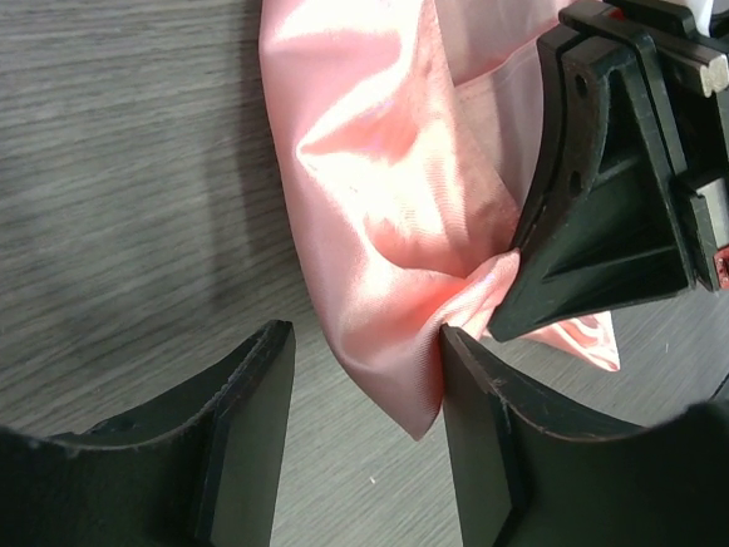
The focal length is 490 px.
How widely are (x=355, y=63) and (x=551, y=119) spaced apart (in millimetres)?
70

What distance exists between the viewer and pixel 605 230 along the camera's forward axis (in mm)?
170

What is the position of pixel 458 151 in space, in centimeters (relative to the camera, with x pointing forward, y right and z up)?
(19.9, 3.8, 4.9)

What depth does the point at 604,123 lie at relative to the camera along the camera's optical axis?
13.9cm

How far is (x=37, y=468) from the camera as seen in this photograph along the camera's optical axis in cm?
4.0

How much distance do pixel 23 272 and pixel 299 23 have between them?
0.336 ft

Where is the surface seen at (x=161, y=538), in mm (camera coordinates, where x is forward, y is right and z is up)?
(61, -25, -33)

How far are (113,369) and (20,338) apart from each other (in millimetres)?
23

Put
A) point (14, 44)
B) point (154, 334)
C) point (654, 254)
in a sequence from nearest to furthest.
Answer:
point (14, 44) → point (154, 334) → point (654, 254)

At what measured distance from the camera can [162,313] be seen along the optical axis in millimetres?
142

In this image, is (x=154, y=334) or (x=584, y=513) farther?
(x=154, y=334)

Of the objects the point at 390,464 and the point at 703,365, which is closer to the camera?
the point at 390,464

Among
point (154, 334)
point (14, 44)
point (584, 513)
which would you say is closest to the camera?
point (584, 513)

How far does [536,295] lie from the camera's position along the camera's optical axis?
0.631ft

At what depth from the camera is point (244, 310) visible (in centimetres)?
15.7

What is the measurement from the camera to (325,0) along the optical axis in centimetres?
15.2

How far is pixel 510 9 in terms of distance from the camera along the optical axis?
8.32 inches

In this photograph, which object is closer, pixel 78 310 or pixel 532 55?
pixel 78 310

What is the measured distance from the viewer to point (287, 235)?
16.4cm

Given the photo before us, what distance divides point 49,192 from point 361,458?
139 mm

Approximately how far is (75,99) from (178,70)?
28 millimetres

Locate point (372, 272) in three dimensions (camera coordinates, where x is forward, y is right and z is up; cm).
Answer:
(15.5, 0.2, 0.0)
